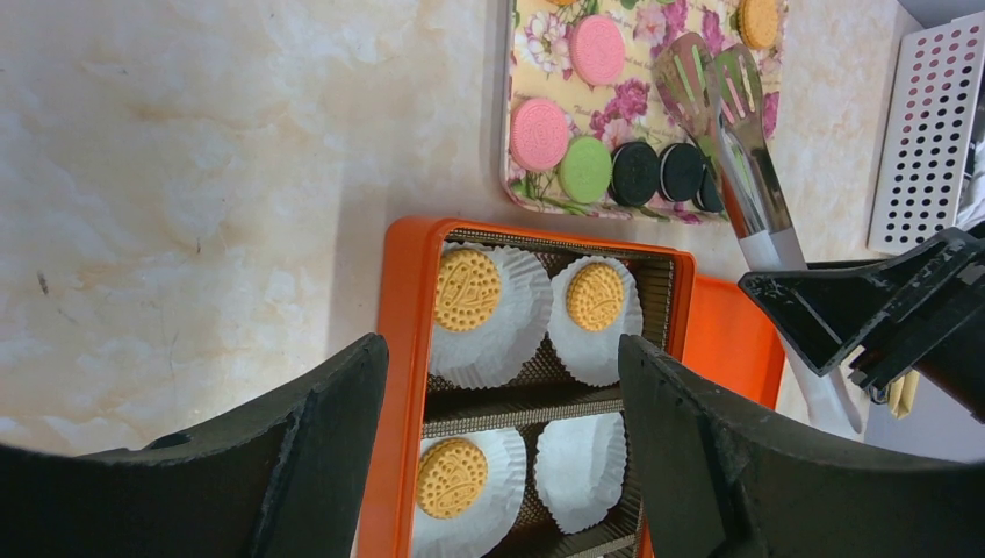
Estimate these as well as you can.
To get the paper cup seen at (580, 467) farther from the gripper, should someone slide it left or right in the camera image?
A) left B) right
B
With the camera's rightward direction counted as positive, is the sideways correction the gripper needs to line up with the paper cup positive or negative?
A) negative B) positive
B
